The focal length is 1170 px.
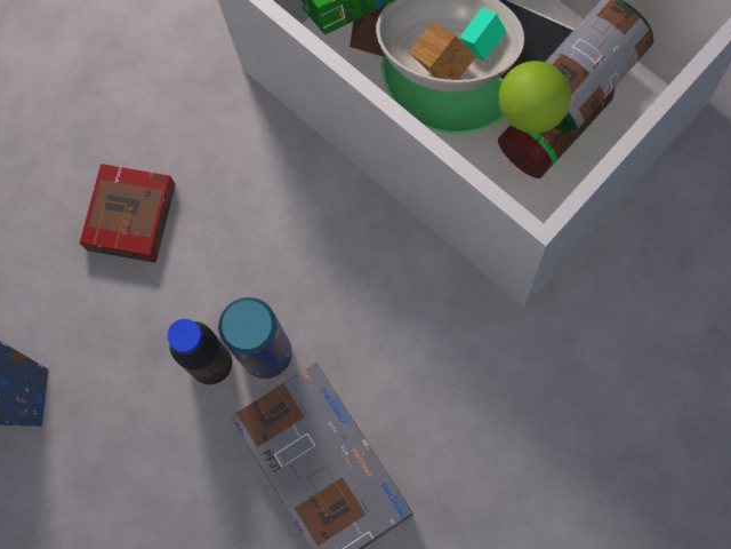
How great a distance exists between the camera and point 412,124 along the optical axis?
100.6cm

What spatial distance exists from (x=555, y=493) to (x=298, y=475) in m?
0.25

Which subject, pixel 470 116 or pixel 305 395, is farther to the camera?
pixel 470 116

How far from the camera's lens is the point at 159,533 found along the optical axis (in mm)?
1144

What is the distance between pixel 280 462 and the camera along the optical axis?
1118 millimetres

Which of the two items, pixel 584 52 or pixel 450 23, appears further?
pixel 450 23

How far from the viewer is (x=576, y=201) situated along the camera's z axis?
98.0 cm

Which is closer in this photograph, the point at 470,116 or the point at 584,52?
the point at 584,52

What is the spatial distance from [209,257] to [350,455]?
0.852 feet

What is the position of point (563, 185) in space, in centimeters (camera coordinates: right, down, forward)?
(20.6, -9.2, 121.2)

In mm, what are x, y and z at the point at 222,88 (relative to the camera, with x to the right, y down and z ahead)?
(-155, -200, 1264)

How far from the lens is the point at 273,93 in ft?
4.11

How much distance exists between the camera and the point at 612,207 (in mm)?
1196

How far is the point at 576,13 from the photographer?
1.26m

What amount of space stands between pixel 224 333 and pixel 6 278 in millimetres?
300

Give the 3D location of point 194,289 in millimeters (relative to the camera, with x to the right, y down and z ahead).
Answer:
(-176, 16, 1206)

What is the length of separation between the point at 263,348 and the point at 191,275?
19.2 centimetres

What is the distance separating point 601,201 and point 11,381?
0.57m

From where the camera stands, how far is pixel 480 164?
1.22m

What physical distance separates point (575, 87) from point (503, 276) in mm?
196

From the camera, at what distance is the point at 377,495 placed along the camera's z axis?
1105 millimetres
